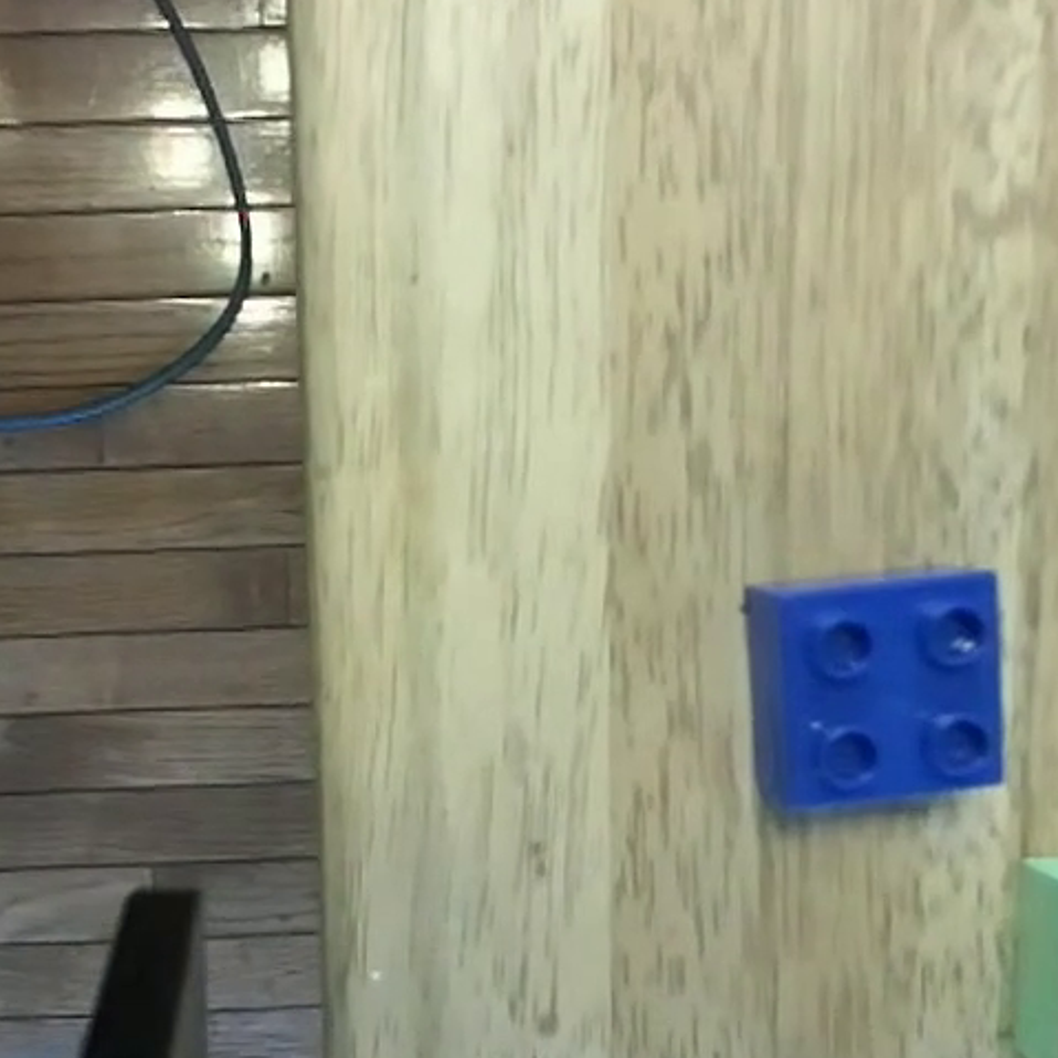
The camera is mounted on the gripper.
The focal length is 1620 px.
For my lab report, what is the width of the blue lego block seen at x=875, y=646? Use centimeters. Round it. Around 3 centimeters.
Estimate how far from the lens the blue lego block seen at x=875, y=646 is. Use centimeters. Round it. Around 23 centimeters.
